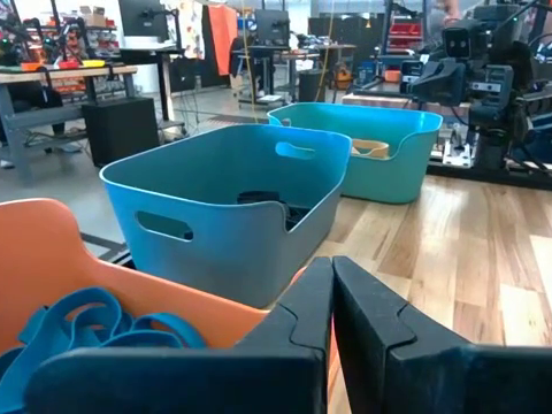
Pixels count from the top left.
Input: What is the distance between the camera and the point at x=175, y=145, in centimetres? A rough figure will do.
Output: Around 45 cm.
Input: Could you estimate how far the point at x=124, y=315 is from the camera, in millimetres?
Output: It's roughly 275 mm from the lens.
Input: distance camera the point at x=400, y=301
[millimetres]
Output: The point at x=400, y=301 sits about 74 mm away.
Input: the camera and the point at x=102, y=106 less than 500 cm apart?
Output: yes
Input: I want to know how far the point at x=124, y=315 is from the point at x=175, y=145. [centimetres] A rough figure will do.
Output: Roughly 23 cm in a straight line.
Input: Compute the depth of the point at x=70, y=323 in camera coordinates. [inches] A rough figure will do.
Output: Maybe 11 in.
